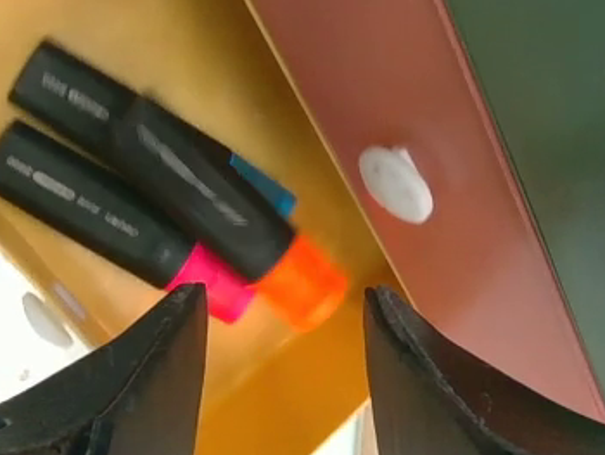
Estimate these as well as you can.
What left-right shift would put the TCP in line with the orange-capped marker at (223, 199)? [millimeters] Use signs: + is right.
-20
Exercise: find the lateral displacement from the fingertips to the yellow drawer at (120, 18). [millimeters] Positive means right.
-56
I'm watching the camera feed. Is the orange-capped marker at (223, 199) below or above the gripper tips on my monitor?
above
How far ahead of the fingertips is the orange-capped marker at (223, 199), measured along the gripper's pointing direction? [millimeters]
69
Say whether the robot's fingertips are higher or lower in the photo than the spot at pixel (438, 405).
higher
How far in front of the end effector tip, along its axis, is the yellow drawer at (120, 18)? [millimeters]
117
